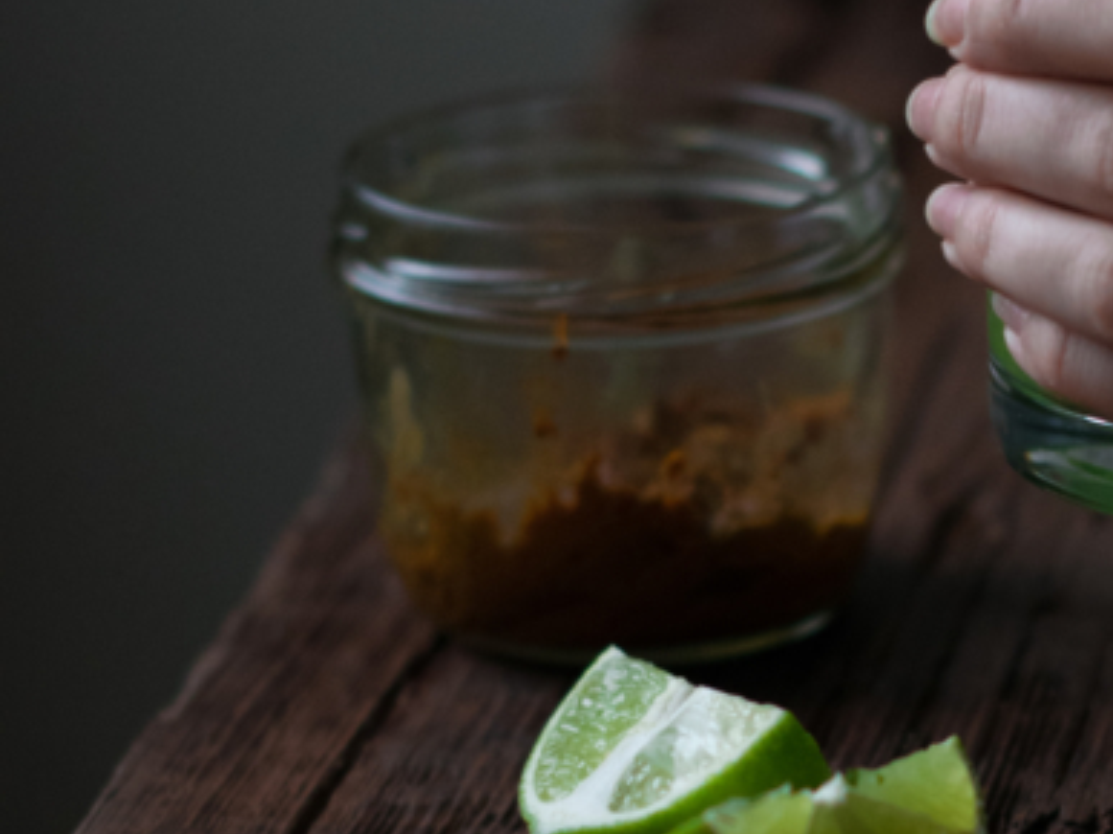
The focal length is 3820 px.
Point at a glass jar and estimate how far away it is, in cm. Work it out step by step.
Position in the image: (622, 363)
Endpoints: (605, 99), (639, 651)
Apparent size = √((639 − 605)² + (651 − 99)²) = 553 px
Physical size ≈ 7.9 cm
Depth = focal length × physical size / apparent size = 3820 × 7.9 / 553 = 54.6 cm
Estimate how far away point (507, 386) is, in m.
0.54
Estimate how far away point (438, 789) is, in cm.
51.3
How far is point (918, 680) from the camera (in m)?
0.54
